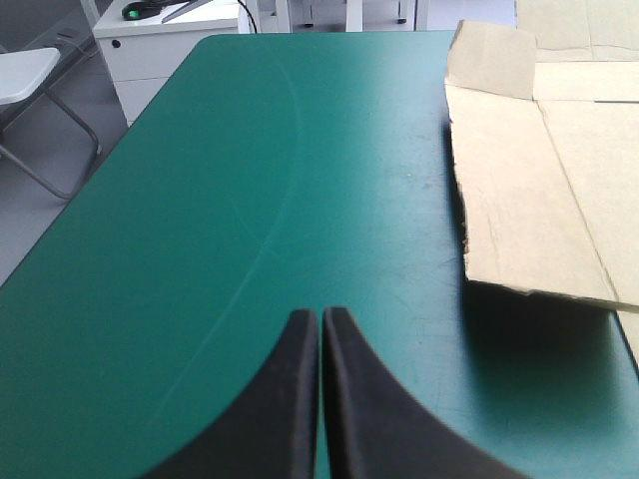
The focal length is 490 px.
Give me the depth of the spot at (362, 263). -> about 36.5 cm
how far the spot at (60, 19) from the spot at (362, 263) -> about 299.8 cm
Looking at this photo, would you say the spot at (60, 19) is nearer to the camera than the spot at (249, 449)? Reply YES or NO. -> NO
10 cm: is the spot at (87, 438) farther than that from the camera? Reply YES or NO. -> YES
